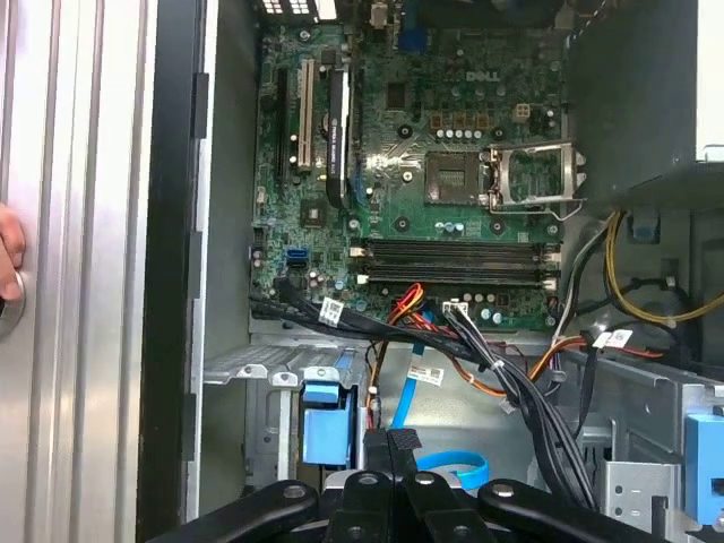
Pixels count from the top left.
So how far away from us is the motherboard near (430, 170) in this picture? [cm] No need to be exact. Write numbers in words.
thirty-six centimetres

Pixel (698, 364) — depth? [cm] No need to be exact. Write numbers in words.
thirty-three centimetres

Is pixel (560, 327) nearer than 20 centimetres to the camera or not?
no

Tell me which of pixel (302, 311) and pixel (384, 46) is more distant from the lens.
pixel (384, 46)

